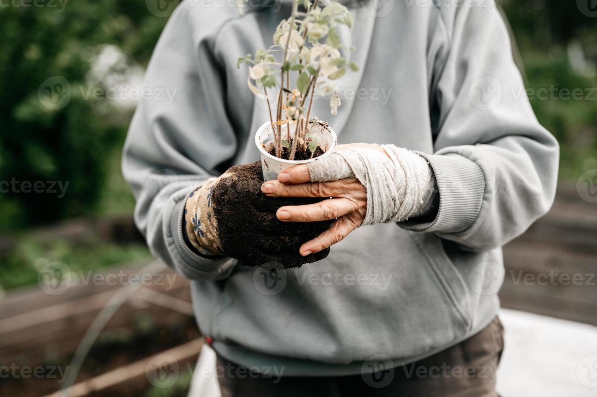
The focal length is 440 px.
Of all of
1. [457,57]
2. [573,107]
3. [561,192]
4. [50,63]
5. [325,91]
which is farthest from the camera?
[573,107]

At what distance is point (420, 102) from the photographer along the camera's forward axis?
1412 mm

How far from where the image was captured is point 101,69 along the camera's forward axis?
4.10m

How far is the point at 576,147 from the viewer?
6238mm

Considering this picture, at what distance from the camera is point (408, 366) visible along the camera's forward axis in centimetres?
145

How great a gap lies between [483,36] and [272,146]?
32.3 inches

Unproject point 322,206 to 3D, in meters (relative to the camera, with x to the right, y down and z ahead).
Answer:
(0.06, 0.02, 1.06)

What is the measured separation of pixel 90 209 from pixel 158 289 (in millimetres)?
1517

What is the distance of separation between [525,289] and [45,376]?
365 cm

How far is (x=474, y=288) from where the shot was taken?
1438 millimetres

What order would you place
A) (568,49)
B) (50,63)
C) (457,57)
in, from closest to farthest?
(457,57) → (50,63) → (568,49)

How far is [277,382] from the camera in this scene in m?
1.50

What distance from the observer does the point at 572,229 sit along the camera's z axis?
169 inches

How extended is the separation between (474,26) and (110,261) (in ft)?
10.9

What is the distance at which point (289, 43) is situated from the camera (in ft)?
3.29

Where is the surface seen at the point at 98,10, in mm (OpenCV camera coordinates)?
(-1760, -1658, 3898)

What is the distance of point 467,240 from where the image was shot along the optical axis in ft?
4.28

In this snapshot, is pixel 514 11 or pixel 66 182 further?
pixel 514 11

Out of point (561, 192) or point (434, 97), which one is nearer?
point (434, 97)

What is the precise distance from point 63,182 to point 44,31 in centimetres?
127

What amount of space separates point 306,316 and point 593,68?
10.7 metres

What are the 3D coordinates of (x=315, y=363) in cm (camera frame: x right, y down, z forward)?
(6, 54, 145)
